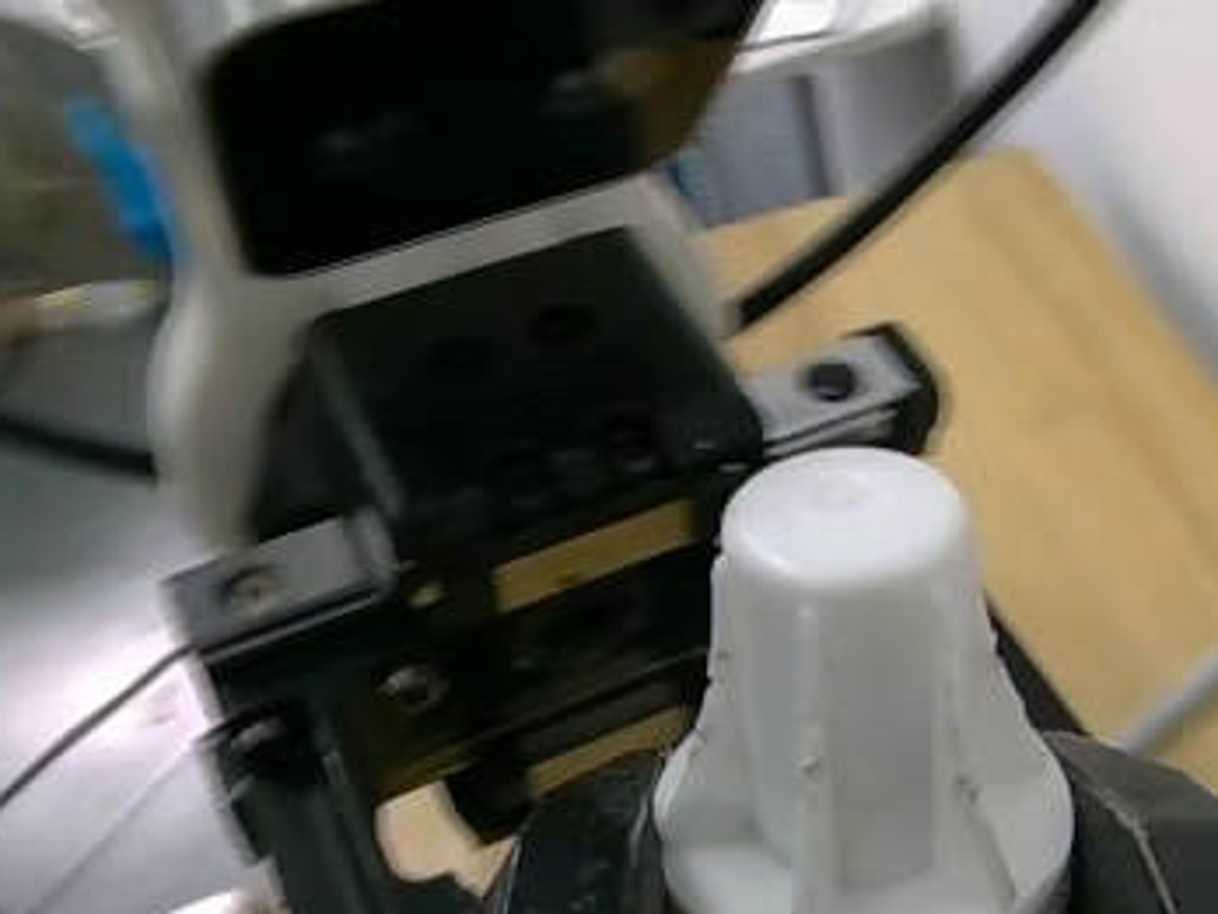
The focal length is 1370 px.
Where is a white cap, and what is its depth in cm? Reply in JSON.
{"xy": [862, 800], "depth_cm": 7.6}
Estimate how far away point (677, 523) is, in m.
0.123
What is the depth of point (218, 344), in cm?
12.7
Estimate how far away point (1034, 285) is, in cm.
48.8
